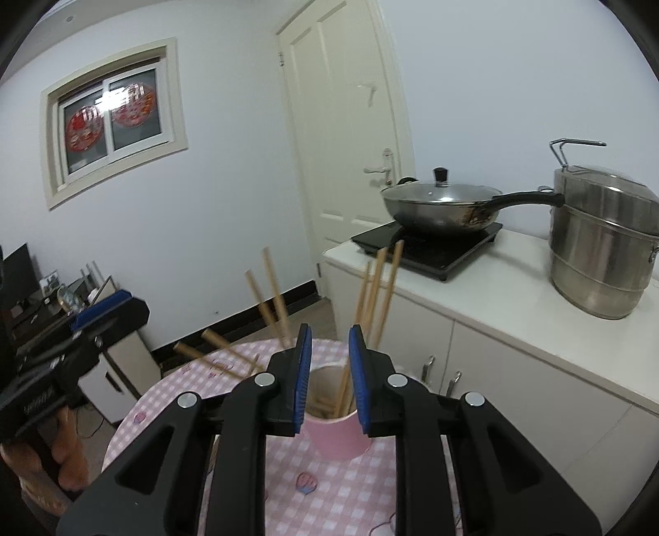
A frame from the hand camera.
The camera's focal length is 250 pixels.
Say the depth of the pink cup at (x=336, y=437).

Roughly 21.9 centimeters from the viewpoint.

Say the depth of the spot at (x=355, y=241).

Roughly 62.3 centimeters from the viewpoint.

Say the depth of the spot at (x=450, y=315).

Roughly 39.1 centimeters from the viewpoint.

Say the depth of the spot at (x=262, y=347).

Roughly 47.8 centimeters from the viewpoint.

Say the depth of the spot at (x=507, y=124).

Roughly 51.8 centimeters from the viewpoint.

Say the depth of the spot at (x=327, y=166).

Roughly 134.2 centimeters from the viewpoint.

